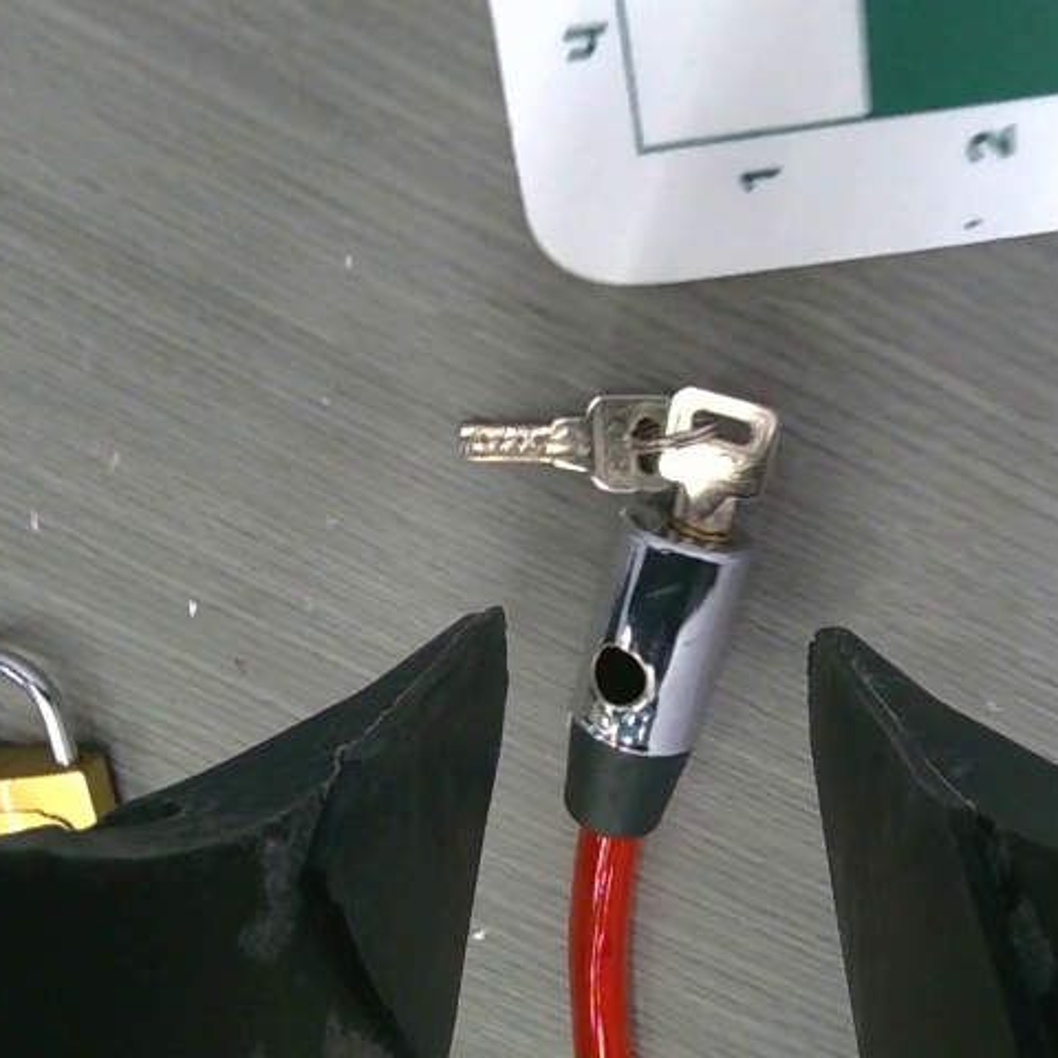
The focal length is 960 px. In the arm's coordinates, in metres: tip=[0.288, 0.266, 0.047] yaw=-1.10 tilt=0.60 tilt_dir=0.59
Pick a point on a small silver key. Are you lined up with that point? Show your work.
Small silver key: at (605, 441)
Going straight down, the gripper lands at: (653, 614)
Offset right in the image ≈ -0.011 m
Offset up in the image ≈ 0.025 m
Image right, in the arm's axes = (cos(yaw), sin(yaw)) = (cos(-1.10), sin(-1.10)) = (0.454, -0.891)
Image up, in the arm's axes = (-sin(yaw), cos(yaw)) = (0.891, 0.454)
Move = offset right · image right + offset up · image up = -0.011 · (0.454, -0.891) + 0.025 · (0.891, 0.454) = (0.017, 0.021) m
Goal = tip + move = (0.288, 0.266) + (0.017, 0.021) = (0.305, 0.287) m
Length of the move = √(0.017² + 0.021²) = 0.027 m
Lined up (within 0.02 m)? 0.027 ≥ 0.02, so no
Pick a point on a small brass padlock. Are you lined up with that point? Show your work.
Small brass padlock: at (9, 787)
Going straight down, the gripper lands at: (653, 614)
Offset right in the image ≈ -0.135 m
Offset up in the image ≈ -0.048 m
Image right, in the arm's axes = (cos(yaw), sin(yaw)) = (cos(-1.10), sin(-1.10)) = (0.454, -0.891)
Image up, in the arm's axes = (-sin(yaw), cos(yaw)) = (0.891, 0.454)
Move = offset right · image right + offset up · image up = -0.135 · (0.454, -0.891) + (-0.048) · (0.891, 0.454) = (-0.104, 0.098) m
Goal = tip + move = (0.288, 0.266) + (-0.104, 0.098) = (0.184, 0.364) m
Length of the move = √((-0.104)² + 0.098²) = 0.143 m
Lined up (within 0.02 m)? 0.143 ≥ 0.02, so no
